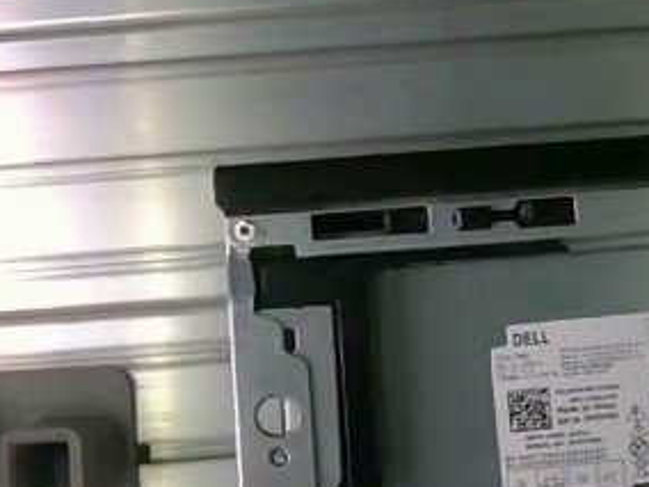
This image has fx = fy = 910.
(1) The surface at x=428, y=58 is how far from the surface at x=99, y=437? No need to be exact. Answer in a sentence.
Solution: That's roughly 8 in.
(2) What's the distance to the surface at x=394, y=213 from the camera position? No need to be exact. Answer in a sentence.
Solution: I'd say 8 in.
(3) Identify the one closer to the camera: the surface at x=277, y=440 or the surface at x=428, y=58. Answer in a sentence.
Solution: The nearer one is the surface at x=277, y=440.
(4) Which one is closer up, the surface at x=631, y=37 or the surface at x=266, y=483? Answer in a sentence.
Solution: The surface at x=266, y=483 is in front.
